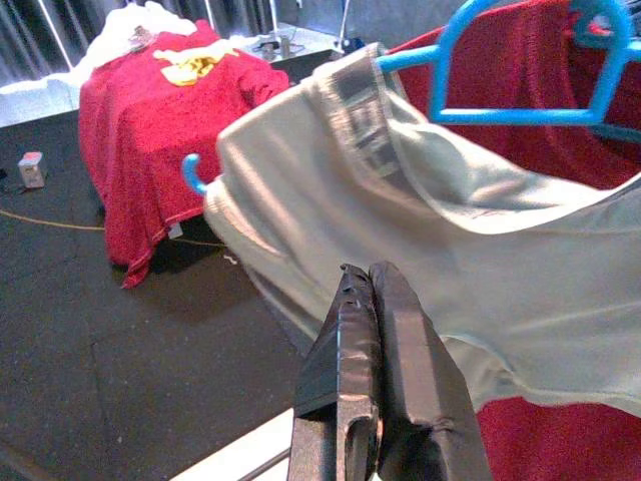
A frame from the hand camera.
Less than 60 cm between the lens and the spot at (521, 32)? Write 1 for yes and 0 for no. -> 1
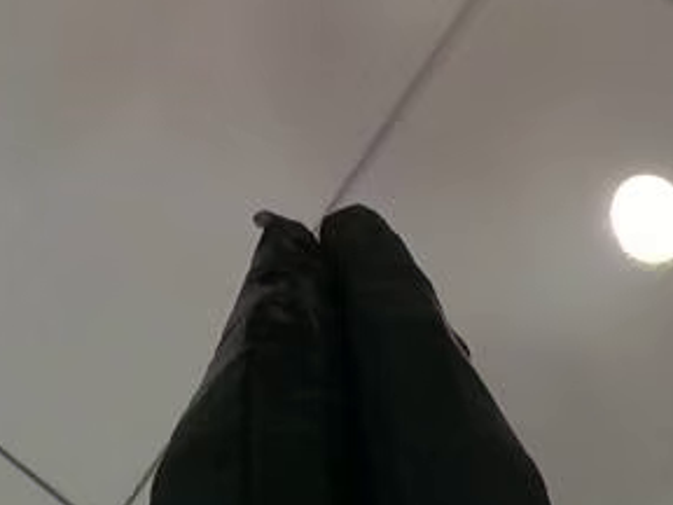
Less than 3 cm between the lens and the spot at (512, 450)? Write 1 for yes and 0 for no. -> 0
